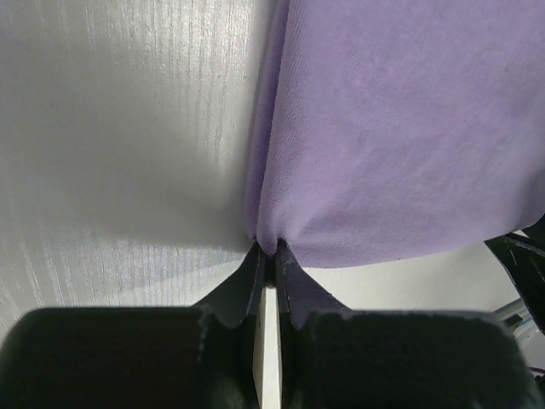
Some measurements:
<question>Note to self: check how much farther the spot at column 484, row 192 is from the camera than the spot at column 414, row 104. Measure in cm.</question>
<answer>6.2cm</answer>
<question>Is the spot at column 314, row 141 in excess of 30cm from the lens? (yes/no)</question>
<answer>no</answer>
<question>In terms of depth, which comes first from the camera: the spot at column 540, row 37 or the spot at column 160, row 151?</question>
<answer>the spot at column 160, row 151</answer>
<question>Quick check: how far is the spot at column 540, row 37 from the spot at column 57, row 219 (cm)?</question>
<answer>22.5cm</answer>
<question>distance from camera to the spot at column 57, row 219 (cm)?</question>
<answer>10.2cm</answer>
<question>How far is the spot at column 206, row 93 from where the picture was taken (cm)?</question>
<answer>10.3cm</answer>
<question>how far apart the spot at column 484, row 192 and the spot at column 314, row 141
Measure in cm.</question>
<answer>14.3cm</answer>
